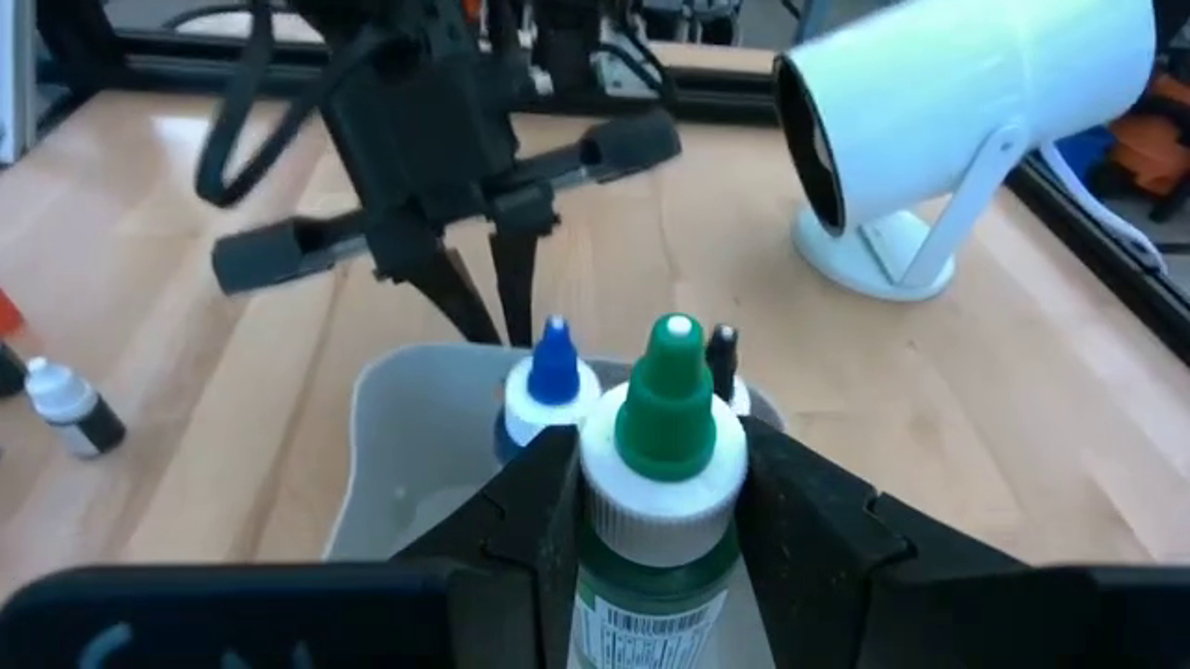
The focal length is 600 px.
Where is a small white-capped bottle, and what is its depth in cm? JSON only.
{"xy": [71, 407], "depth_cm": 23.0}
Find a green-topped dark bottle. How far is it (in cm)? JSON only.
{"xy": [662, 452], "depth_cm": 8.3}
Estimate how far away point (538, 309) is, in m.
0.336
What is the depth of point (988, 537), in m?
0.261
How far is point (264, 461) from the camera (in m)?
0.254
